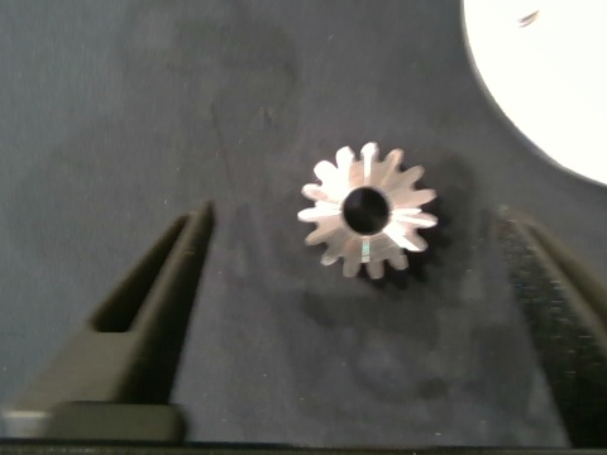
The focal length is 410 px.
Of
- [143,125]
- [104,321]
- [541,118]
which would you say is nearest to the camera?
[104,321]

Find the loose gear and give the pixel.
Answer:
[367, 226]

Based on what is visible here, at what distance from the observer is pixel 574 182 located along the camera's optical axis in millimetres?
143

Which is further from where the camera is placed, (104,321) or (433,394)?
(433,394)

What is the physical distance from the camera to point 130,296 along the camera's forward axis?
8.8 cm

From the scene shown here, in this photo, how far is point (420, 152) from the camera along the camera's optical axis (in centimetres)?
14.9

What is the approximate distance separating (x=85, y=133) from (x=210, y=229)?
8.3cm

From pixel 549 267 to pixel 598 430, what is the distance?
0.035m

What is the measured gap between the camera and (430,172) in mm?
149

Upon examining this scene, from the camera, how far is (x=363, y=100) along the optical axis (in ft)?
0.495

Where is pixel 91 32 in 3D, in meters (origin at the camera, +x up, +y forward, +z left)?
(0.077, 0.163, 0.083)

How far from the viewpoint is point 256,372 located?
0.534 feet

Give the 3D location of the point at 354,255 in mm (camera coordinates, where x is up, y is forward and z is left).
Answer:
(-10, 142, -18)

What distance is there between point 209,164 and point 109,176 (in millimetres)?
41

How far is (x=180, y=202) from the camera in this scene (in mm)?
162

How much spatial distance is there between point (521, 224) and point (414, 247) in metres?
0.036

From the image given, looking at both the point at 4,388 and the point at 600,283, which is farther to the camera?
the point at 4,388

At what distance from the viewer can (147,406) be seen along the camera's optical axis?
65 mm
